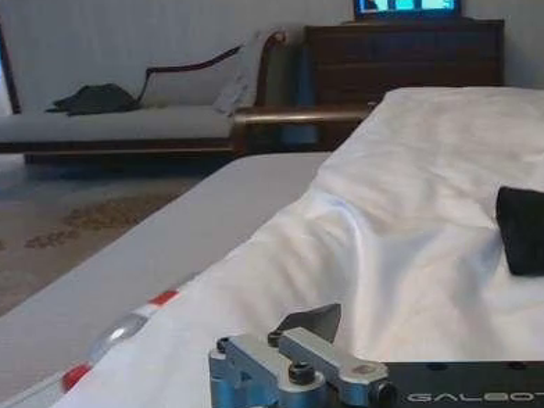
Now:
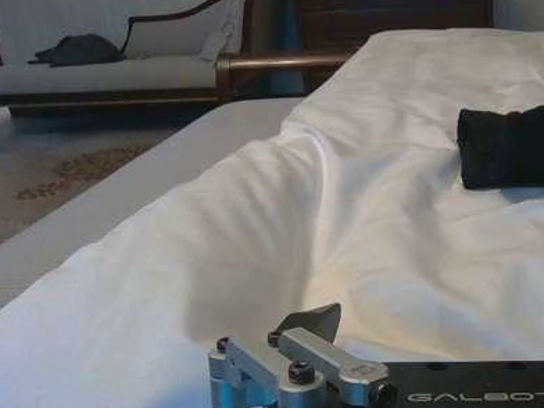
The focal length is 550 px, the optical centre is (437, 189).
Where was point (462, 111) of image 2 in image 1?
[502, 188]
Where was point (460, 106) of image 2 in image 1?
[493, 177]
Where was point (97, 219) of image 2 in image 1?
[113, 282]
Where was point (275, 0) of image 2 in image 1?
[290, 54]
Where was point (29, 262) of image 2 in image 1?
[43, 330]
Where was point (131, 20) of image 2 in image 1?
[148, 70]
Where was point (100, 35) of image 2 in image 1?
[117, 85]
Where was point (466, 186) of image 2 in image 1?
[513, 273]
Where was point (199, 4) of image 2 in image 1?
[215, 56]
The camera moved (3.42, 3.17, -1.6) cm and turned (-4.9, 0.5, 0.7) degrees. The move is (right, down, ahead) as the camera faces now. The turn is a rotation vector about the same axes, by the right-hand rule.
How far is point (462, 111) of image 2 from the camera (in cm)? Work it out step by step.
Same point in image 1: (502, 188)
Lens distortion: small
Corrected for the turn = (502, 188) rotated by (4.9, -0.5, -0.7) degrees = (497, 140)
Shift in x = 497 - 462 = 35 px
Pixels from centre = 497 - 437 = 60 px
Depth = (focal length × move right - pixels from centre × move ahead) / shift = (550 × 3.42 - 60 × (-1.6)) / 35 = (1881 - (-96)) / 35 = 1977 / 35 = 56.5 cm
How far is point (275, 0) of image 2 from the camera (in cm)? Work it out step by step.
Same point in image 1: (290, 54)
Lens distortion: small
Corrected for the turn = (290, 54) rotated by (4.9, -0.5, -0.7) degrees = (279, 4)
Shift in x = 279 - 275 = 4 px, too small to triangulate
Depth by eye ≈ 308.6 cm
